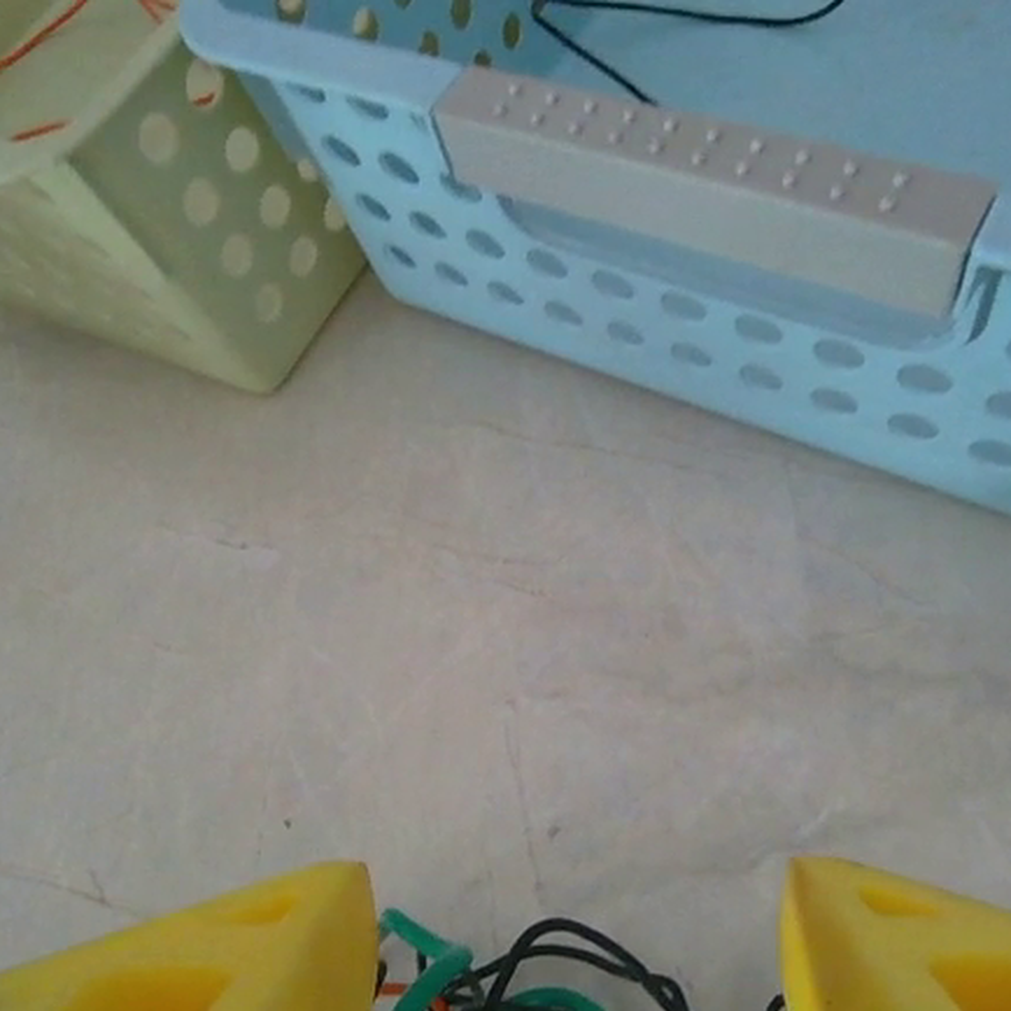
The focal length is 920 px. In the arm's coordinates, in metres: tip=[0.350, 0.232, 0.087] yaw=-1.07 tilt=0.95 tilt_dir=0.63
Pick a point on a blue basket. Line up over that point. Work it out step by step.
Blue basket: at (758, 352)
Going straight down, the gripper lands at: (650, 961)
Offset right in the picture ~ 0.029 m
Offset up in the picture ~ 0.099 m
Picture right, in the arm's axes = (cos(yaw), sin(yaw)) = (cos(-1.07), sin(-1.07)) = (0.480, -0.877)
Picture up, in the arm's axes = (-sin(yaw), cos(yaw)) = (0.877, 0.480)
Move = offset right * picture right + offset up * picture up = 0.029 * (0.480, -0.877) + 0.099 * (0.877, 0.480) = (0.101, 0.022) m
Target = tip + move = (0.350, 0.232) + (0.101, 0.022) = (0.451, 0.254) m
Distance to move = sqrt(0.101**2 + 0.022**2) = 0.103 m
Already lined up (within 0.02 m)? 0.103 >= 0.02, so no
